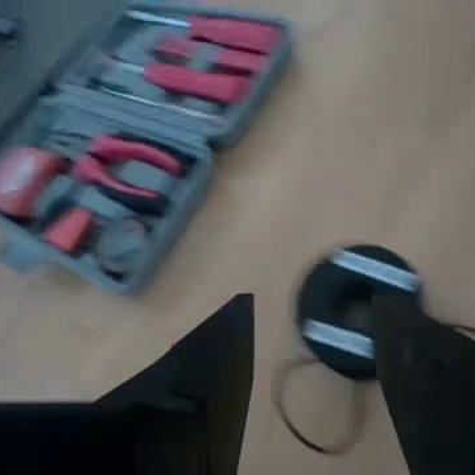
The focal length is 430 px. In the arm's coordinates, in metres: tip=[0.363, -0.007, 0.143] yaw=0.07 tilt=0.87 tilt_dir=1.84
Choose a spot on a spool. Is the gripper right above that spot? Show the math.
Spool: pixel (339, 331)
Going straight down, the gripper lands at: (354, 398)
Error right in the image ≈ -0.003 m
Error up in the image ≈ 0.027 m
Image right, in the arm's axes = (cos(yaw), sin(yaw)) = (cos(0.07), sin(0.07)) = (0.998, 0.070)
Image up, in the arm's axes = (-sin(yaw), cos(yaw)) = (-0.070, 0.998)
Move = error right × image right + error up × image up = -0.003 × (0.998, 0.070) + 0.027 × (-0.070, 0.998) = (-0.005, 0.027) m
Goal = tip + move = (0.363, -0.007) + (-0.005, 0.027) = (0.358, 0.020) m
Length of the move = √((-0.005)² + 0.027²) = 0.027 m
Lined up (within 0.02 m)? 0.027 ≥ 0.02, so no
